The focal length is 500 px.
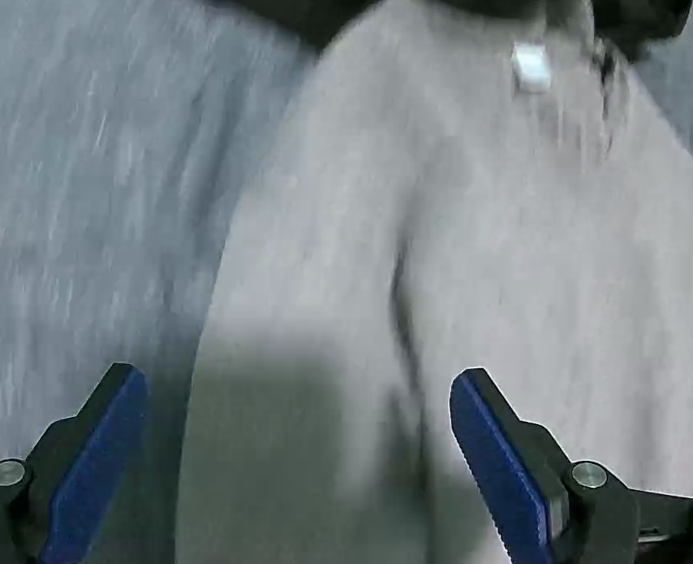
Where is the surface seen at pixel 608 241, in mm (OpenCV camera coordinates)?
(141, -18, 243)

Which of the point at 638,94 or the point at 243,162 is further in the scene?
the point at 638,94

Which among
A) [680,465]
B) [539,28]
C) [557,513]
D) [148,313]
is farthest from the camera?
[539,28]

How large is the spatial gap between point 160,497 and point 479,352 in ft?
0.440

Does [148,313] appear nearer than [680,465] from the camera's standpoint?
Yes

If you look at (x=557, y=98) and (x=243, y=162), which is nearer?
(x=243, y=162)

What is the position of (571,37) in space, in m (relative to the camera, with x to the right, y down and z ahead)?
(0.145, -0.146, 0.264)

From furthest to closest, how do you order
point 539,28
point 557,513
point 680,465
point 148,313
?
point 539,28 > point 680,465 > point 148,313 > point 557,513

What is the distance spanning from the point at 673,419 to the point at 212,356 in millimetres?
229

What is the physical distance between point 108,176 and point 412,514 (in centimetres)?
17.7

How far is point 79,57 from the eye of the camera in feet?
0.634

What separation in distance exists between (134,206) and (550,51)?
247mm

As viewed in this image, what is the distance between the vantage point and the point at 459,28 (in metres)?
0.244

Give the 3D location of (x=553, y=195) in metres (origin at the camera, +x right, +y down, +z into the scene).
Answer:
(0.109, -0.043, 0.243)

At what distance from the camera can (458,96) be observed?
0.239 meters

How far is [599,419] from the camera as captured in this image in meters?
0.205

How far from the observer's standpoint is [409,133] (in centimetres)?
22.4

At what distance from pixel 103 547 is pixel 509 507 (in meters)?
0.135

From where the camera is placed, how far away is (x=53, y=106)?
0.182m

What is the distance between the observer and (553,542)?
0.070 metres

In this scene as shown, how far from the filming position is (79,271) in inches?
6.67

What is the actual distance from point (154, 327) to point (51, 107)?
0.109 metres

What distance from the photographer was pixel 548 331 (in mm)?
213
